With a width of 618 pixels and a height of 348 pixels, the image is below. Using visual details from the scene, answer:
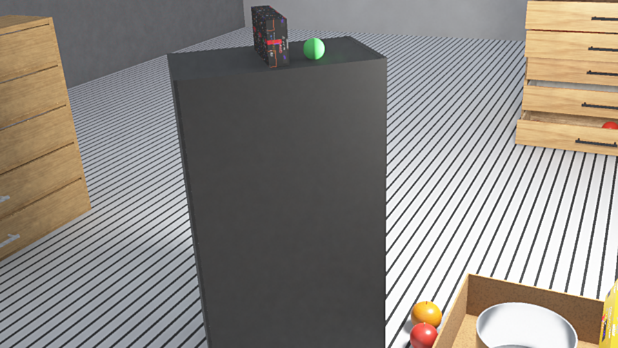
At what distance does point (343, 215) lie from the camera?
1276 mm

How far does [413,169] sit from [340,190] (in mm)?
1180

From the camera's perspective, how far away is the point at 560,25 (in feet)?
7.480

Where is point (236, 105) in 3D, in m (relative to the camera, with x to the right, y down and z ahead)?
(-0.131, -0.124, 1.131)

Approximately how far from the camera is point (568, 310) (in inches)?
55.86

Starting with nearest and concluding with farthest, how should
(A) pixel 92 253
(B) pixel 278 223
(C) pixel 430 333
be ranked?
(B) pixel 278 223
(C) pixel 430 333
(A) pixel 92 253

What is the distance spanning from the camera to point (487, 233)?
1913mm

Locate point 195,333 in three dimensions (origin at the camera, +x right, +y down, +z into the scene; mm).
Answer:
(-278, 390, 1529)

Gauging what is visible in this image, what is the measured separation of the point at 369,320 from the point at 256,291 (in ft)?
0.914

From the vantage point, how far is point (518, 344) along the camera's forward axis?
4.673ft

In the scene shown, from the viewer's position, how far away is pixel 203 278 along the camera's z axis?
1250 mm

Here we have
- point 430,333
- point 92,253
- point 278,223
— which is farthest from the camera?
point 92,253

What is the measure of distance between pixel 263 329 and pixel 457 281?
609 millimetres

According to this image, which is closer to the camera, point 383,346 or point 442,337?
point 442,337

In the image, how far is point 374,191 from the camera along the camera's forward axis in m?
1.274

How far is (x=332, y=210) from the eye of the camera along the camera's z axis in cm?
126.5

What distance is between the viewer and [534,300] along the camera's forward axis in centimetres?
144.7

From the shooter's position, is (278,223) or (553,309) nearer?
(278,223)

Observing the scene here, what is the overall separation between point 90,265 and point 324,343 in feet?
2.703

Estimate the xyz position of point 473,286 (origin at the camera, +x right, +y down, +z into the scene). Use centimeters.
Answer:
(39.7, 27.1, 150.6)

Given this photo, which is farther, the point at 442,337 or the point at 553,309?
the point at 553,309

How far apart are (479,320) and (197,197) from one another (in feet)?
2.169

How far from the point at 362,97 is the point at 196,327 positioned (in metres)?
0.744
